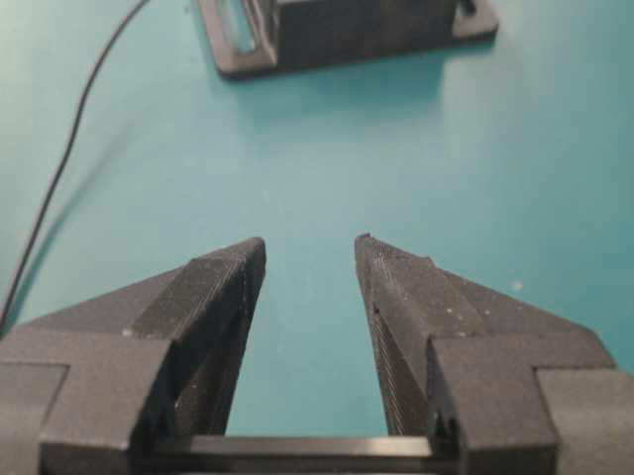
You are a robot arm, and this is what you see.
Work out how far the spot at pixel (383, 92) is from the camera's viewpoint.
34.0 centimetres.
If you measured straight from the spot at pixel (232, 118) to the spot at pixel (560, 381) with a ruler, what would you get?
27.0 centimetres.
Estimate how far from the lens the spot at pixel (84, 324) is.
8.9 centimetres.
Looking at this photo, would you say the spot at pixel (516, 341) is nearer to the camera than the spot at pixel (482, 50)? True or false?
True.
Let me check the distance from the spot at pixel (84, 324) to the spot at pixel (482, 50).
32.6 centimetres.
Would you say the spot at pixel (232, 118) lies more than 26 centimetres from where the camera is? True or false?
True.
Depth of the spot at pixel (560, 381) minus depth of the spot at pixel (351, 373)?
-17.4 centimetres.
